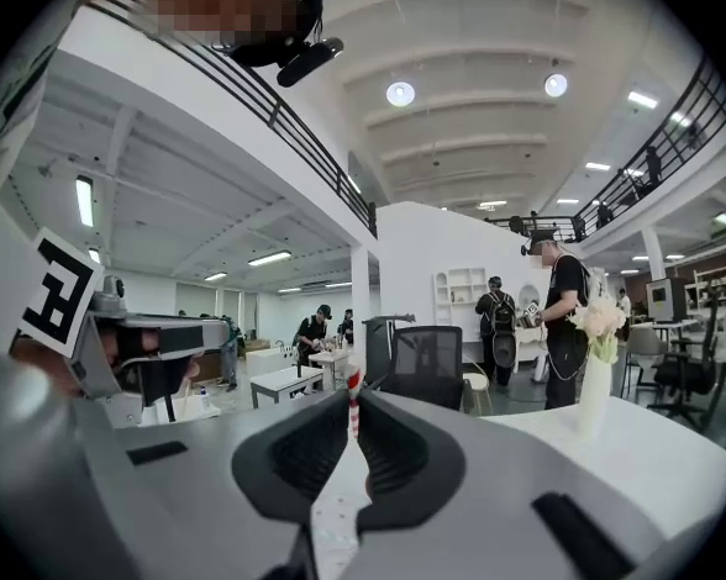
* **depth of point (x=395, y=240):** 4.2 m
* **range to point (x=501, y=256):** 3.3 m
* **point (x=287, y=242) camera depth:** 3.6 m
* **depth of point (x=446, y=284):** 3.5 m
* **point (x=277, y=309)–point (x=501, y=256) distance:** 8.1 m
